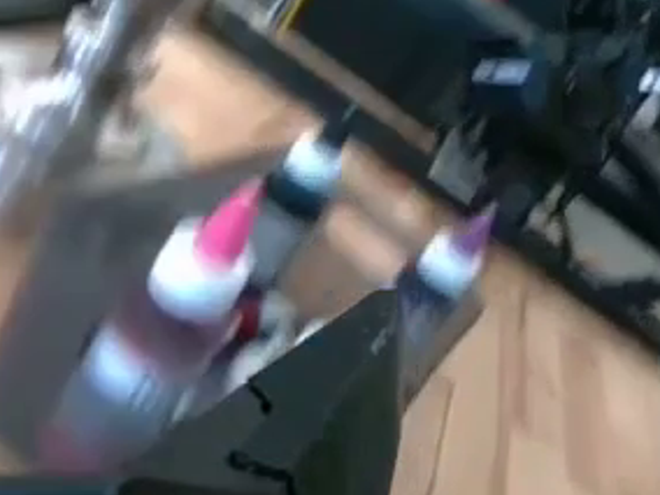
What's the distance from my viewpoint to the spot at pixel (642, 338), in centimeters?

approximately 74.9 centimeters

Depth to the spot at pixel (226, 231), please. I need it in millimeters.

approximately 255 millimeters

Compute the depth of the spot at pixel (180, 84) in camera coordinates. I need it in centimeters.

approximately 65.9 centimeters

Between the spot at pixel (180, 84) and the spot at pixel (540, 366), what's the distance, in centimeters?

approximately 38.0 centimeters

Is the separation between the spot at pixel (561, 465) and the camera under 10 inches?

no

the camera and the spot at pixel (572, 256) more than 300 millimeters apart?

yes

